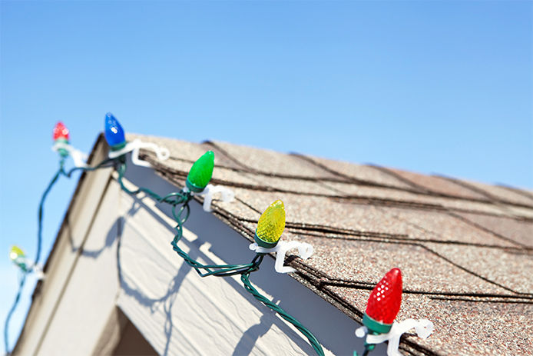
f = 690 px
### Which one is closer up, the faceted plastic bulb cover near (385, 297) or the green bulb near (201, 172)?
The faceted plastic bulb cover

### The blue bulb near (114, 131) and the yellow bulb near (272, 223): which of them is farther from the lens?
The blue bulb

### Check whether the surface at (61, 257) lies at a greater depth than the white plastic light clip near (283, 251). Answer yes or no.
Yes

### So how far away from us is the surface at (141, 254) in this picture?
Approximately 39.5 inches

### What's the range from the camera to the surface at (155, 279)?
Approximately 38.1 inches

